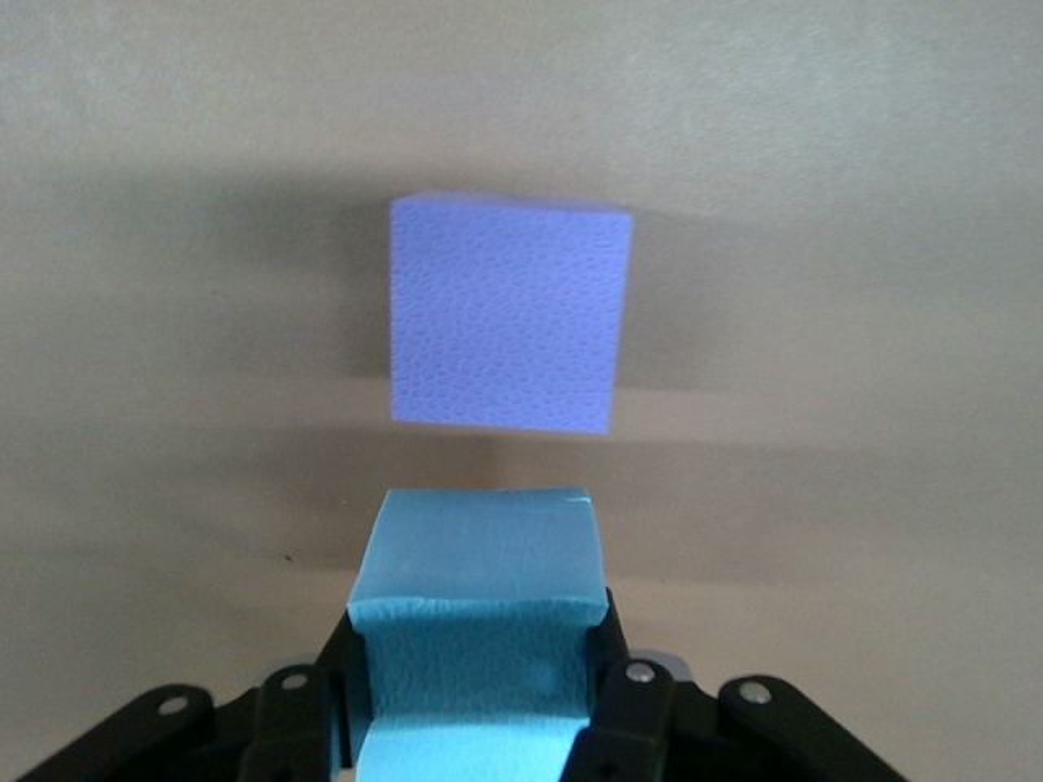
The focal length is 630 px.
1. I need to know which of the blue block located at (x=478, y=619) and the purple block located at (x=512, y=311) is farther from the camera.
The purple block
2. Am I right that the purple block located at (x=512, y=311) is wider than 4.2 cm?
Yes
